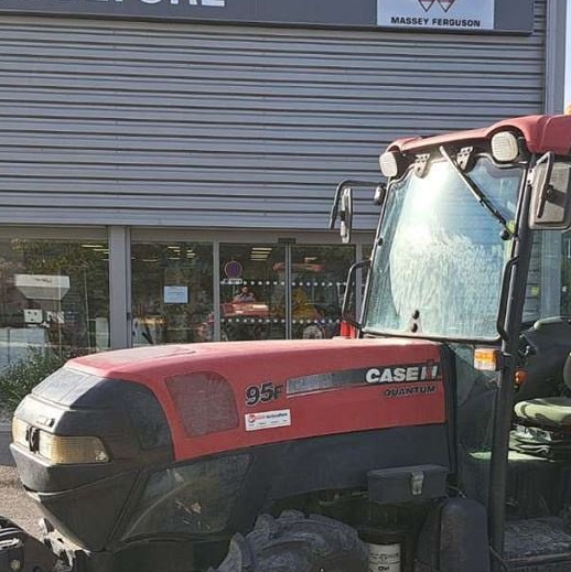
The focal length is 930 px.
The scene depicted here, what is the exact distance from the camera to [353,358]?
3.82 metres

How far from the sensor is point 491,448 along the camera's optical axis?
3813 mm

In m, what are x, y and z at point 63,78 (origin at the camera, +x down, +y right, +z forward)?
(-2.77, -2.97, 13.34)

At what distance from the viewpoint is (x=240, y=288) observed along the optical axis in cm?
1371

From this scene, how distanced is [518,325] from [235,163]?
991 cm

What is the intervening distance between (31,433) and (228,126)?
10.2 meters

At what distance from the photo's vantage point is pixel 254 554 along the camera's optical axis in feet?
10.3

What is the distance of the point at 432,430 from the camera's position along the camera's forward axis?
3955 millimetres

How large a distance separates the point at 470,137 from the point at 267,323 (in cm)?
980

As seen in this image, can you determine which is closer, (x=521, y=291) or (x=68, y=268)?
(x=521, y=291)

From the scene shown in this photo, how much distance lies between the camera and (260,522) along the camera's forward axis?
3296 millimetres

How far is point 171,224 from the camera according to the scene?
13303 millimetres

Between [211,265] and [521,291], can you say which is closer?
[521,291]

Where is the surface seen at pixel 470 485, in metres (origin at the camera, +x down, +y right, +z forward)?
(0.85, 0.79, 3.89)

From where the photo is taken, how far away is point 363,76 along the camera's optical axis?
13.4 meters

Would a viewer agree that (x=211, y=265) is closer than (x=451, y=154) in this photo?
No

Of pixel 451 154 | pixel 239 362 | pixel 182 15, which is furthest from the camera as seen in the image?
pixel 182 15

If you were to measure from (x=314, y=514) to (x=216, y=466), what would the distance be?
0.49 meters

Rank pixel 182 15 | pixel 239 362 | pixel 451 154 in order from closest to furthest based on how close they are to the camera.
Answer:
pixel 239 362, pixel 451 154, pixel 182 15

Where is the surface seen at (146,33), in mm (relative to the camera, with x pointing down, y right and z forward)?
(-3410, -1868, 13366)

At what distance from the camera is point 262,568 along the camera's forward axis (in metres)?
3.09

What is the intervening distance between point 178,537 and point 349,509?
0.82 m

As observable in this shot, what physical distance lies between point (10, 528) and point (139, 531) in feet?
1.88
